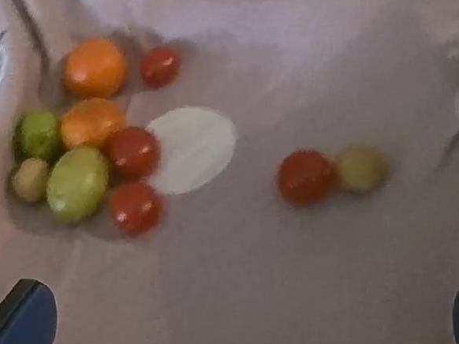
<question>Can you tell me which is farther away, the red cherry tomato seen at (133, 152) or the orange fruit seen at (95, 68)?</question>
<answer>The orange fruit</answer>
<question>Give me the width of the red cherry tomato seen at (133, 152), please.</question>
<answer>3.0 cm</answer>
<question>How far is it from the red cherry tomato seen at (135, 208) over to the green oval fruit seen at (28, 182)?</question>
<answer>7.9 cm</answer>
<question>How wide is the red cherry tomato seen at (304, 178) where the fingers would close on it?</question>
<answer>3.0 cm</answer>
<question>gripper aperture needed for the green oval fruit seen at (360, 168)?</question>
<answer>2.6 cm</answer>
